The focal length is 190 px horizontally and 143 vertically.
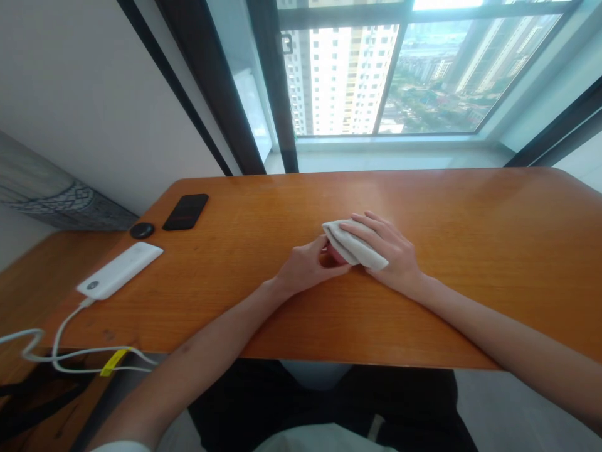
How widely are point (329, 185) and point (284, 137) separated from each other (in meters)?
0.278

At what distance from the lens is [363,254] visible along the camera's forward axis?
259mm

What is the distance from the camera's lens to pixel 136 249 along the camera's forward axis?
18.01 inches

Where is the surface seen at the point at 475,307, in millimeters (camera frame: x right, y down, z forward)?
(239, 147, 253)

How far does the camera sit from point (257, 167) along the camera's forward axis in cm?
75.7

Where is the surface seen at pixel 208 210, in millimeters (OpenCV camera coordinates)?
(-260, -60, 568)

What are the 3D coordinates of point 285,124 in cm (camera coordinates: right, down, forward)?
(-4.8, -42.5, 61.3)

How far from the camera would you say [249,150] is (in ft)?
2.272

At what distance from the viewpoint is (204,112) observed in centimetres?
52.0

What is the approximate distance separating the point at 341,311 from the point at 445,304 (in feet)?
0.514

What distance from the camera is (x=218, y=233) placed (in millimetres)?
498

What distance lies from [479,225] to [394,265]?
1.020ft

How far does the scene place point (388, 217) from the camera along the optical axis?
455mm

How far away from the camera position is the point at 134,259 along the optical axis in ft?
1.434

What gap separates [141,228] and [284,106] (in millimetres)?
597

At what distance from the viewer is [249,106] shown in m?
1.629

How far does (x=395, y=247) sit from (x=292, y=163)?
2.020 ft

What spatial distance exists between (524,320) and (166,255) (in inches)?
27.17
